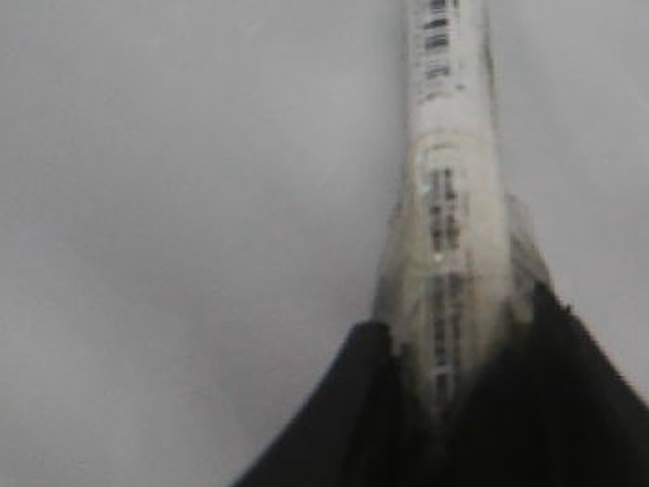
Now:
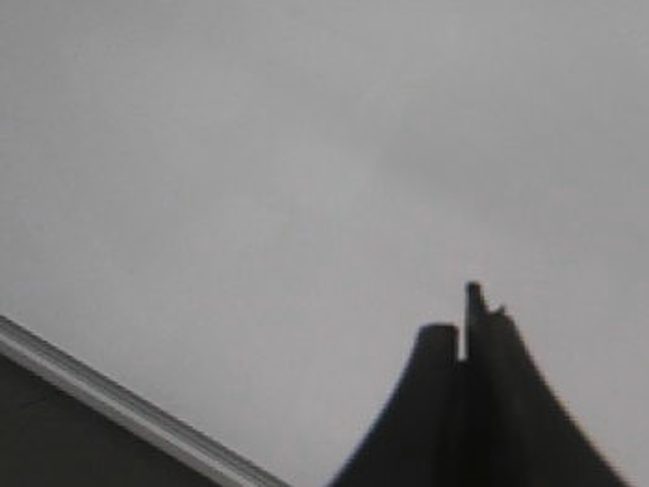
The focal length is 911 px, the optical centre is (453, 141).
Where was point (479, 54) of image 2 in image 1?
out of view
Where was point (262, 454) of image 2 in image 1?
out of view
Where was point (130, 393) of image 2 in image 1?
out of view
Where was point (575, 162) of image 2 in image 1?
out of view
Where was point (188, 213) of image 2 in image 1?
out of view
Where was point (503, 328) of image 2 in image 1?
on the gripper
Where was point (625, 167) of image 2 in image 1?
out of view
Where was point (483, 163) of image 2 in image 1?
out of view
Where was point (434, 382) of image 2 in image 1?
on the gripper
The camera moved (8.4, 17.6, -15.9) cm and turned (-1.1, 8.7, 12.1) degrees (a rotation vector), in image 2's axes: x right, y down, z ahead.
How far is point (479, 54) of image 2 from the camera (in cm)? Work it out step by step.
Match in image 1: out of view, so can't triangulate
Estimated depth ≈ 33.4 cm
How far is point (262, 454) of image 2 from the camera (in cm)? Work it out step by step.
Match in image 1: out of view, so can't triangulate
Estimated depth ≈ 40.6 cm
